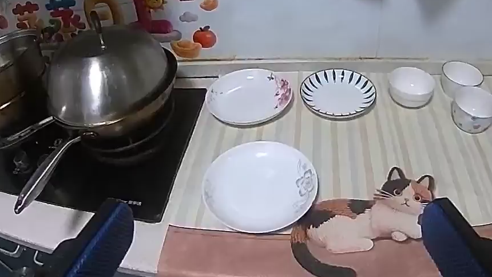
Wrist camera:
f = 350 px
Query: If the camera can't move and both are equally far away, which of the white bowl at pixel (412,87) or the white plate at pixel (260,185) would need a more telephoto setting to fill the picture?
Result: the white bowl
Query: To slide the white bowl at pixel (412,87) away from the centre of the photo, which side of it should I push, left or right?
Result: left
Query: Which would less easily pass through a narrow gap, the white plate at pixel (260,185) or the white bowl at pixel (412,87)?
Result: the white plate
